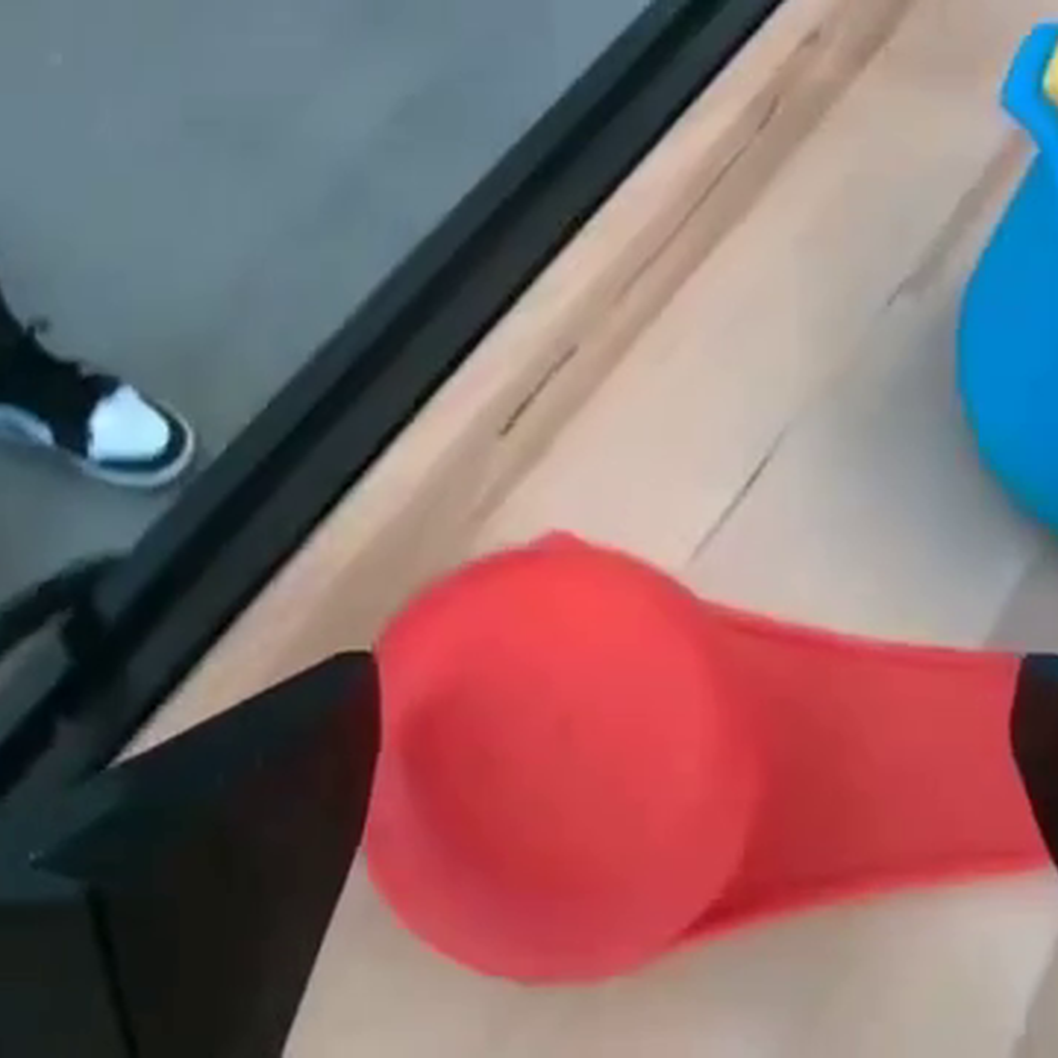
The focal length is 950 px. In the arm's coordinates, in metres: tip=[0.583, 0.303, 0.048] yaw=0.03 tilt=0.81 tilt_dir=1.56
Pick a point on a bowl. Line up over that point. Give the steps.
Bowl: at (542, 747)
Spot straight below the gripper: (708, 699)
Error right in the picture ~ -0.019 m
Error up in the picture ~ -0.006 m
Picture right, in the arm's axes = (cos(yaw), sin(yaw)) = (cos(0.03), sin(0.03)) = (1.000, 0.030)
Picture up, in the arm's axes = (-sin(yaw), cos(yaw)) = (-0.030, 1.000)
Move = error right * picture right + error up * picture up = -0.019 * (1.000, 0.030) + (-0.006) * (-0.030, 1.000) = (-0.019, -0.007) m
Goal = tip + move = (0.583, 0.303) + (-0.019, -0.007) = (0.564, 0.296) m
Length of the move = sqrt((-0.019)**2 + (-0.007)**2) = 0.02025 m
Lined up before the move (within 0.02 m)? 0.02025 >= 0.02, so no
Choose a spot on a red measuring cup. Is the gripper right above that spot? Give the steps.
Red measuring cup: at (633, 780)
Spot straight below the gripper: (708, 699)
Error right in the picture ~ -0.009 m
Error up in the picture ~ -0.010 m
Picture right, in the arm's axes = (cos(yaw), sin(yaw)) = (cos(0.03), sin(0.03)) = (1.000, 0.030)
Picture up, in the arm's axes = (-sin(yaw), cos(yaw)) = (-0.030, 1.000)
Move = error right * picture right + error up * picture up = -0.009 * (1.000, 0.030) + (-0.010) * (-0.030, 1.000) = (-0.009, -0.010) m
Goal = tip + move = (0.583, 0.303) + (-0.009, -0.010) = (0.574, 0.293) m
Length of the move = sqrt((-0.009)**2 + (-0.010)**2) = 0.013 m
Lined up (within 0.02 m)? 0.013 < 0.02, so yes
